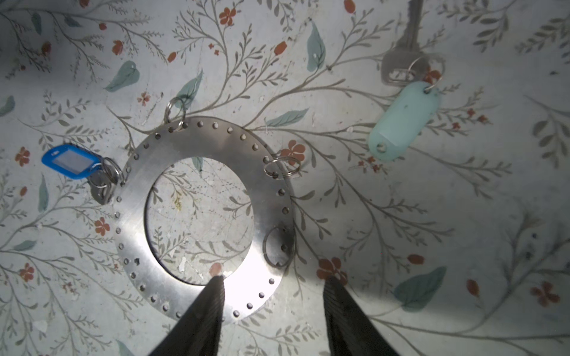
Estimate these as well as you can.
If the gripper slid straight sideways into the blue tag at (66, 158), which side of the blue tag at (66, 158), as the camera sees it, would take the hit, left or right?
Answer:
Right.
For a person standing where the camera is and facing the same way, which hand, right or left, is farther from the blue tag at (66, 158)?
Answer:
Right.
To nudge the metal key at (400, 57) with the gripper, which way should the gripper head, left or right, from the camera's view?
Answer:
Right.
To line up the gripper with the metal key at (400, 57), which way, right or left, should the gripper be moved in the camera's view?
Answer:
Right.
